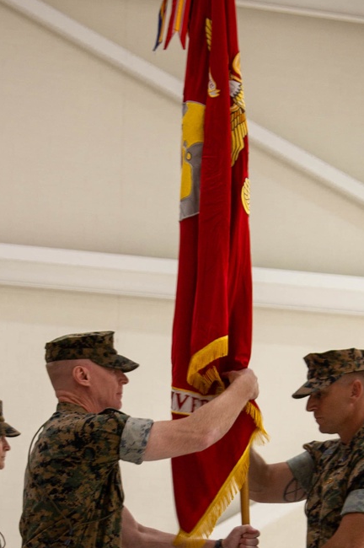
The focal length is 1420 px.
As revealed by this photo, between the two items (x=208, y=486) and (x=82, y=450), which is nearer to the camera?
(x=82, y=450)

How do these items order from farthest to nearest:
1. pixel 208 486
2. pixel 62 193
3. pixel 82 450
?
pixel 62 193, pixel 208 486, pixel 82 450

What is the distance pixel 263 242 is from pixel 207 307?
48.6 ft

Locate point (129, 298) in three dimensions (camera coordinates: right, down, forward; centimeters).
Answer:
(-70, 33, 1898)

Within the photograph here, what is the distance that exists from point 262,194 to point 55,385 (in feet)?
51.7

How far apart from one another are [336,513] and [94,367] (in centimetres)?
91

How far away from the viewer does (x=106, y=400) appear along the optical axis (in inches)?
165

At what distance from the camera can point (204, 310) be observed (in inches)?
201

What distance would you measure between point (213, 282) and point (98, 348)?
107 centimetres

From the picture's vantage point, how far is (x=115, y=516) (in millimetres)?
4041

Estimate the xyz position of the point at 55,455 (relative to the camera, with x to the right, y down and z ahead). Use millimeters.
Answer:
(-363, 518, 4027)

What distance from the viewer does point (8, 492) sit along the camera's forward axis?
17989mm

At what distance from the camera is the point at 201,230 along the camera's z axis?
5332 millimetres

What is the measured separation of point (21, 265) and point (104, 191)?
174 centimetres

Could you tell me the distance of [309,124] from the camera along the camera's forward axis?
20.4 metres

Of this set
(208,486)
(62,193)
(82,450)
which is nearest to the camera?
(82,450)

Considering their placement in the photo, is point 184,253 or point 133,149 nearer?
point 184,253

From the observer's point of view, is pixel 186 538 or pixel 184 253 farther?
pixel 184 253

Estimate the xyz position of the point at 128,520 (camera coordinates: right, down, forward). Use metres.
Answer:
(-0.17, 0.76, 4.35)

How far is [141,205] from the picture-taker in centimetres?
1938

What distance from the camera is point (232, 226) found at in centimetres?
548

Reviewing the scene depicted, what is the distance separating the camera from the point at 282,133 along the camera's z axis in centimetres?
2024

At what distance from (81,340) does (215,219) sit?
128 centimetres
